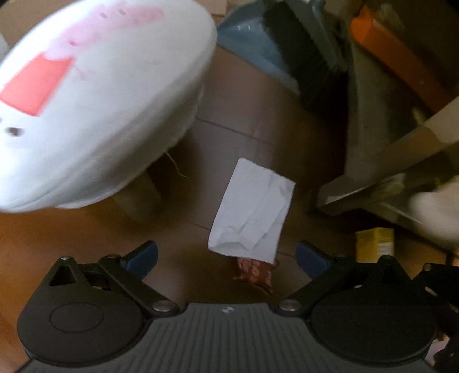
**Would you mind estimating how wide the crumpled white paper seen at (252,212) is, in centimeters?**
9.0

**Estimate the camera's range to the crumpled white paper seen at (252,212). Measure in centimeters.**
28.4

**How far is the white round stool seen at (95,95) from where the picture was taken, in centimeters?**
10.9

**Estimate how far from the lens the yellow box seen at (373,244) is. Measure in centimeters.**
23.8

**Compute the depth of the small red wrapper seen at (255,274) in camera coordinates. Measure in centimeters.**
24.7

